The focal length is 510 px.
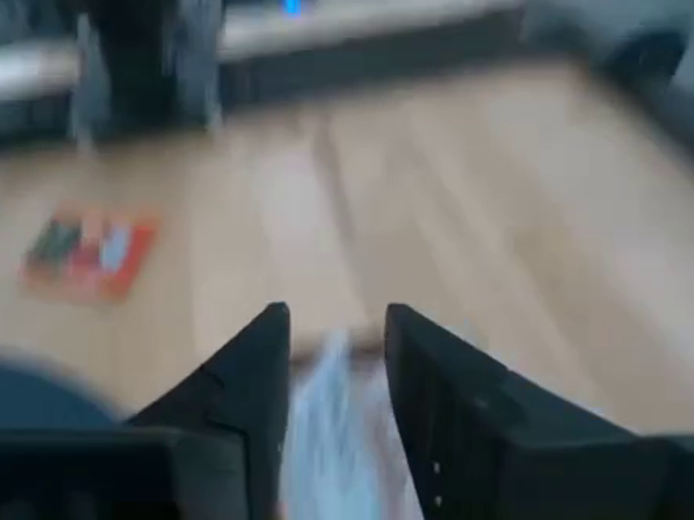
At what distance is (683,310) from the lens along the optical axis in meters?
0.288

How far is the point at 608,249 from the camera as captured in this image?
31.7cm

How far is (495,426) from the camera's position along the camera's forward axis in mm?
67

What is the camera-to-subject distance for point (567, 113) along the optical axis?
41.0 cm

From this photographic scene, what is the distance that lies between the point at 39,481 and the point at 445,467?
0.204ft

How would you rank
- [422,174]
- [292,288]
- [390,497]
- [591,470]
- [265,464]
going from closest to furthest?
[591,470] → [265,464] → [390,497] → [292,288] → [422,174]

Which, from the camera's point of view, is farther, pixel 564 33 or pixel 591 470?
pixel 564 33

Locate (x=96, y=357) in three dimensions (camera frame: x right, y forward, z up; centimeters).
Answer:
(-13.9, 26.8, -5.4)

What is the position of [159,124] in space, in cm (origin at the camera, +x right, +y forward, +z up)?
(-15.1, 39.4, 10.9)

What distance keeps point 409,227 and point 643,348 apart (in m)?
0.139

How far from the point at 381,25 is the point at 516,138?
18.6cm

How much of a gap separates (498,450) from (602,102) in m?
0.421

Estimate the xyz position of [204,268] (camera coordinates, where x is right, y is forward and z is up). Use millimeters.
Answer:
(-89, 311, -5)

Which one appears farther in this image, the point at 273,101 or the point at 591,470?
the point at 273,101

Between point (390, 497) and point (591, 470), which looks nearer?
point (591, 470)

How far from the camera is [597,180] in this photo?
1.171ft

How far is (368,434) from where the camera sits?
226 millimetres

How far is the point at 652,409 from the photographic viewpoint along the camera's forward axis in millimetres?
251

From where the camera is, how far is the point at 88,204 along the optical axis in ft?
1.158

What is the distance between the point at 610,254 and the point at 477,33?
254 mm

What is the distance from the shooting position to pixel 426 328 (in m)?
0.100

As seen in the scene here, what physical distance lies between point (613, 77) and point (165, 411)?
0.454 m

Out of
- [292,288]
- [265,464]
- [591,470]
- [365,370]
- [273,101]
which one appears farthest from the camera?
[273,101]
